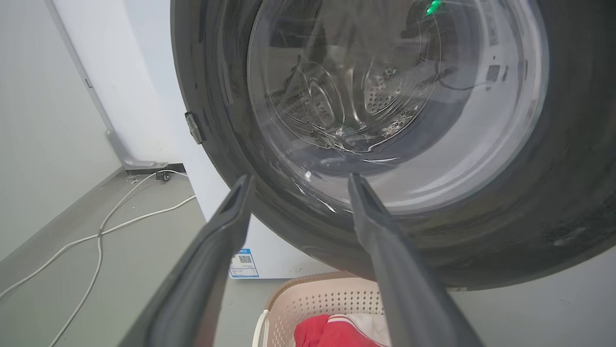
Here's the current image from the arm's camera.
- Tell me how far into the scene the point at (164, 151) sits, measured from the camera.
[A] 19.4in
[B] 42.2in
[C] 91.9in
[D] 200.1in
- B
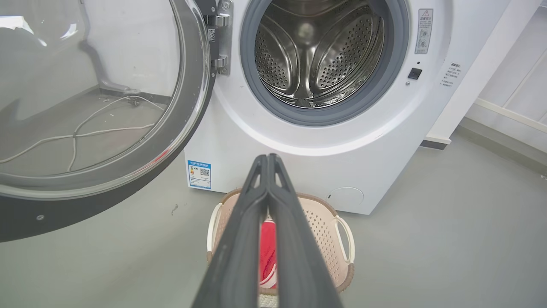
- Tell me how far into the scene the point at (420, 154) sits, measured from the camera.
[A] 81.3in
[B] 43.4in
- B
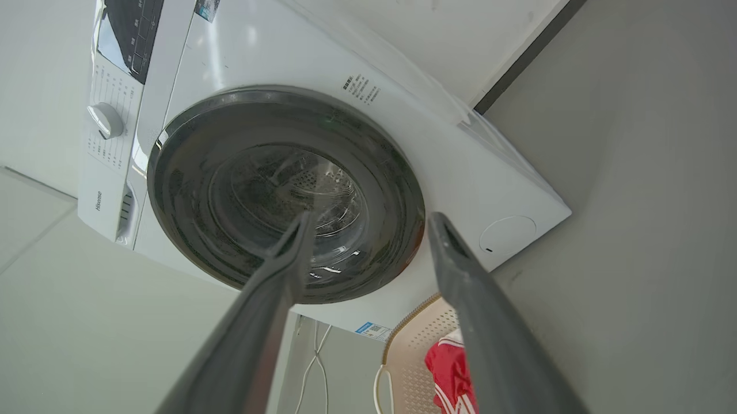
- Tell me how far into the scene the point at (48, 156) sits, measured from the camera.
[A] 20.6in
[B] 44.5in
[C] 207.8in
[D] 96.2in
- B
